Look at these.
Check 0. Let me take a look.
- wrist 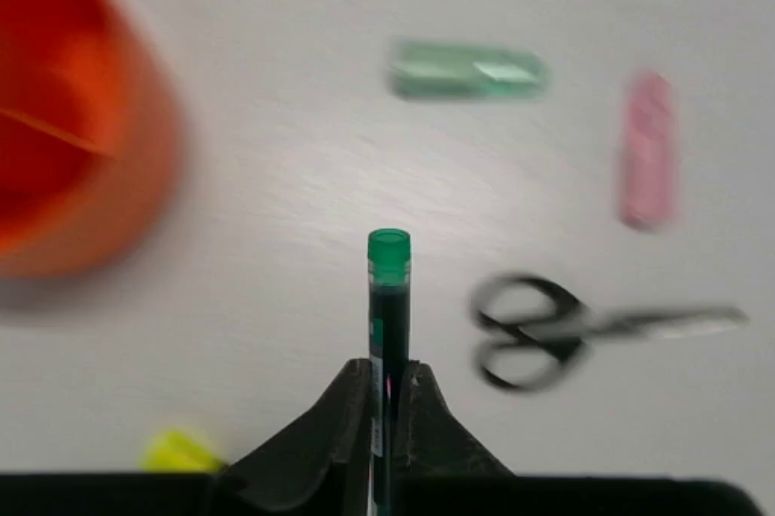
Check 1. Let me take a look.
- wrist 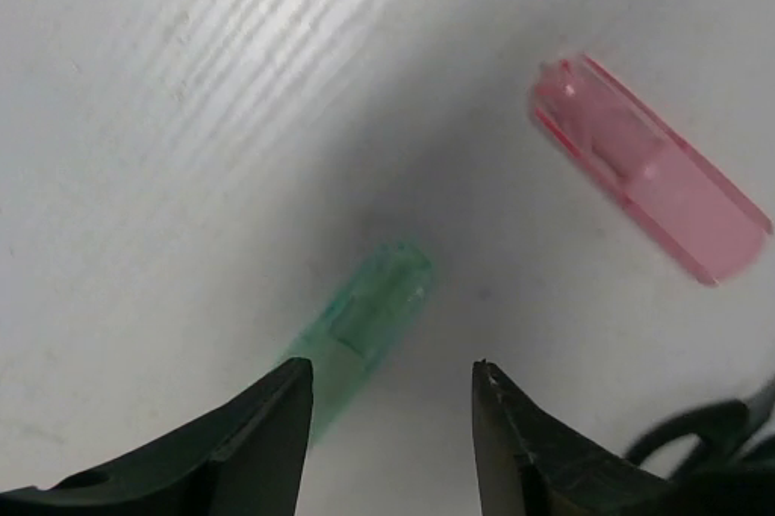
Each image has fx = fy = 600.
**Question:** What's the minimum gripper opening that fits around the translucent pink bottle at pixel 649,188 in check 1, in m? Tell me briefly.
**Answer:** Looks like 0.025 m.

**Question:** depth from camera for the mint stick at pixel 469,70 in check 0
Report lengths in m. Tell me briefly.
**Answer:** 0.332 m.

